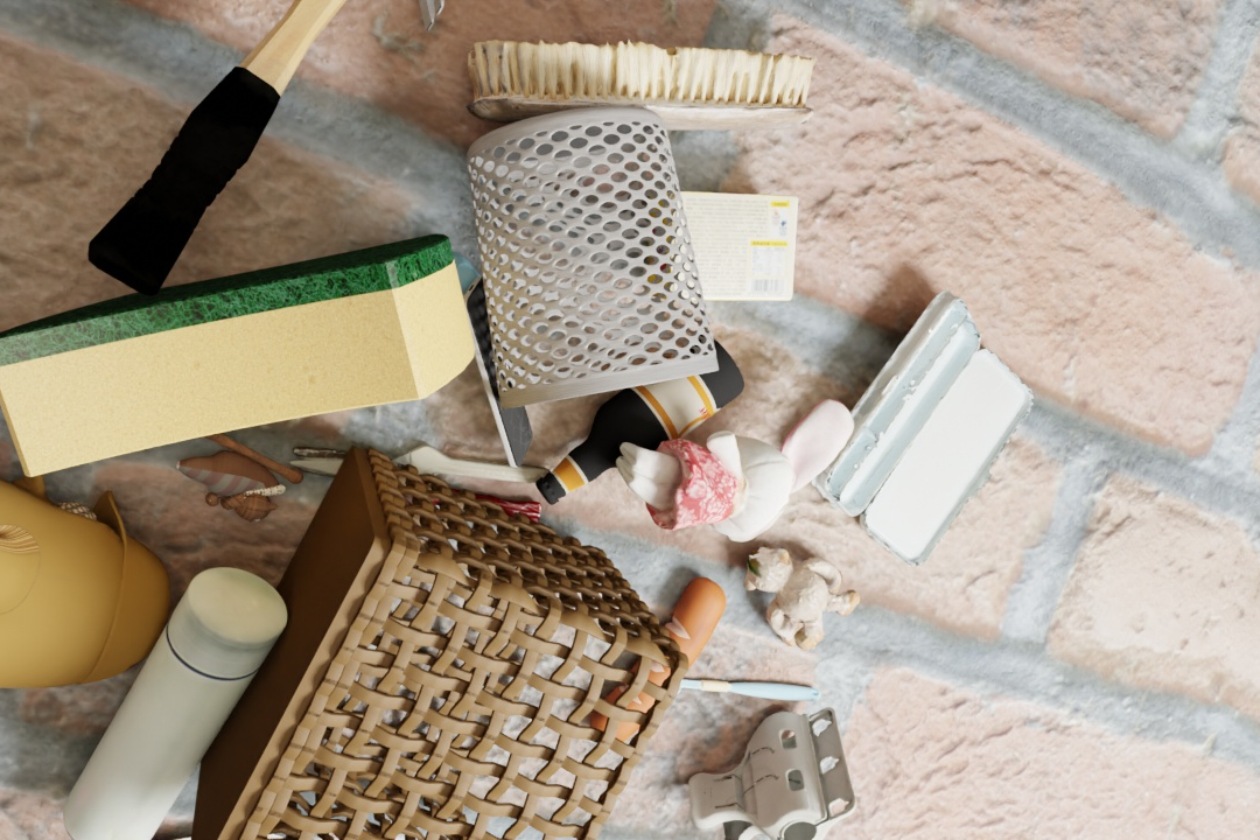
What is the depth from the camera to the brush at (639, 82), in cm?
79.3
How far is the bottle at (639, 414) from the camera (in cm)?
85.0
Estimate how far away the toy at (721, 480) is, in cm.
84.0
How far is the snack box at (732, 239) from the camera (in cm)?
84.6
